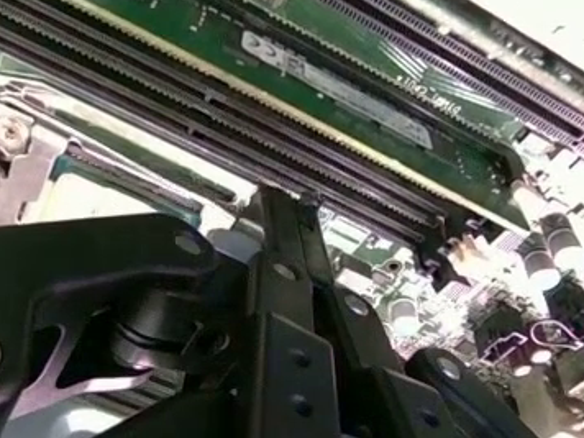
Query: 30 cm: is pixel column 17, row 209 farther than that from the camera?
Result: No.
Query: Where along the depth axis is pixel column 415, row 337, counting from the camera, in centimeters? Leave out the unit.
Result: 21.4
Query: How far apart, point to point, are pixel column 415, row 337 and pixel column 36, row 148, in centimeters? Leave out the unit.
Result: 13.0
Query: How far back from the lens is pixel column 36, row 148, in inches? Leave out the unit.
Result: 6.5
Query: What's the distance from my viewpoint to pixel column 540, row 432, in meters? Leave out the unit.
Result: 0.205
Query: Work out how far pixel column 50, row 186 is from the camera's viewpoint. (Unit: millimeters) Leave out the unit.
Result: 172
